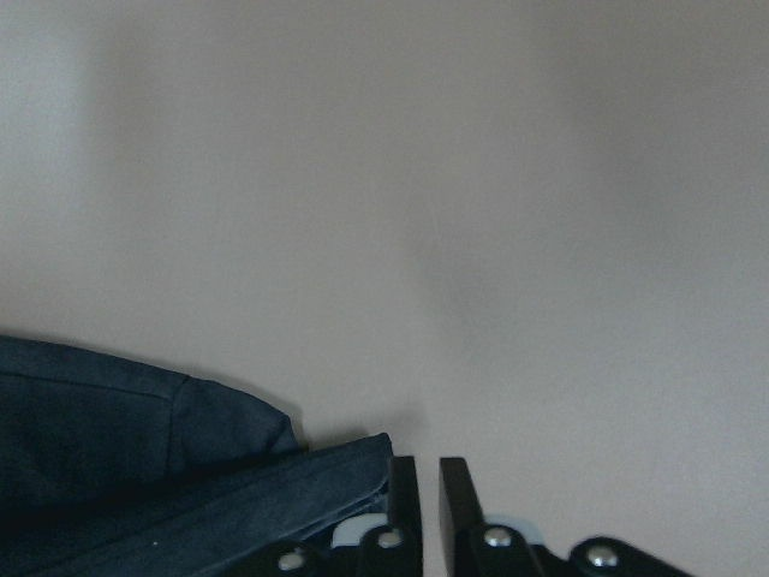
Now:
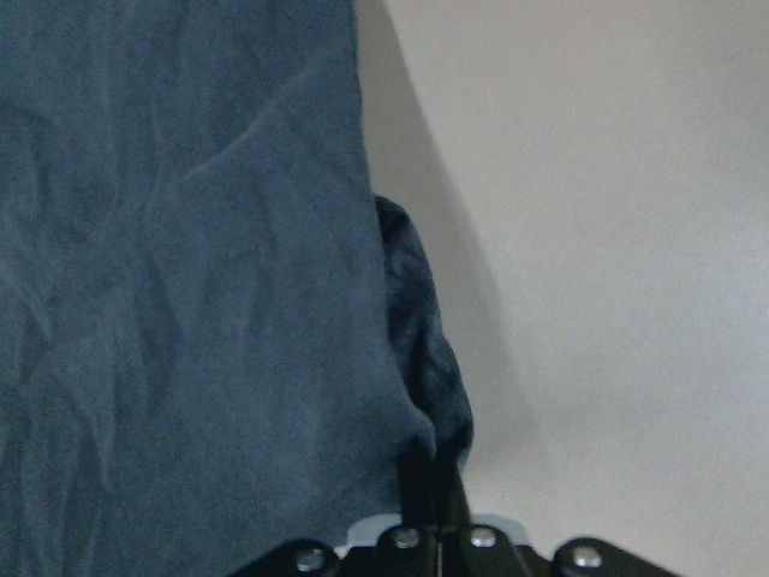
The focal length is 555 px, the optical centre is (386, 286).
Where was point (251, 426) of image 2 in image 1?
out of view
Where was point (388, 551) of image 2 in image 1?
on the gripper
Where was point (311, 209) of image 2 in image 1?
out of view
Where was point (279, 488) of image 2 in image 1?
out of view
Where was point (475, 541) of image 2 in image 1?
on the gripper
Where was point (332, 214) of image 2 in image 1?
out of view
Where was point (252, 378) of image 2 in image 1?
out of view
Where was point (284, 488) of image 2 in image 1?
out of view
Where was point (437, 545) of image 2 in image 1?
on the gripper
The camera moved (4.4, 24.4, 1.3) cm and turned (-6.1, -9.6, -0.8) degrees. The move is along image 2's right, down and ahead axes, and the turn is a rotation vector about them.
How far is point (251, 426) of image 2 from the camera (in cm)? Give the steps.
In image 1: out of view, so can't triangulate
Depth ≈ 17.2 cm
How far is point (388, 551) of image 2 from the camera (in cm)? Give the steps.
In image 1: it moves with the camera, so can't triangulate
Depth ≈ 10.3 cm
